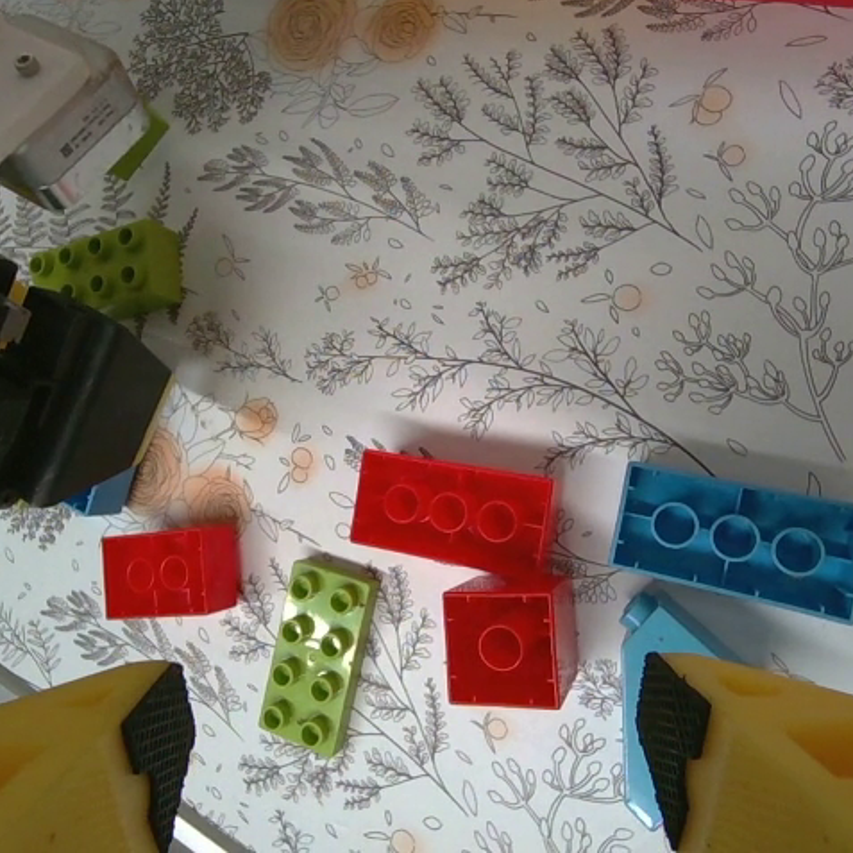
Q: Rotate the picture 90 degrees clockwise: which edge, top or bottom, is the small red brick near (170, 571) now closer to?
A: top
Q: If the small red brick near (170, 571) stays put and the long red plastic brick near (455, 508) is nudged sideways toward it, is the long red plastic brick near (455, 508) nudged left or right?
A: left
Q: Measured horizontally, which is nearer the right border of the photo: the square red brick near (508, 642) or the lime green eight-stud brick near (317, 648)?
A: the square red brick
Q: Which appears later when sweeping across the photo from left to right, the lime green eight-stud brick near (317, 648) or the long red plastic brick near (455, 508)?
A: the long red plastic brick
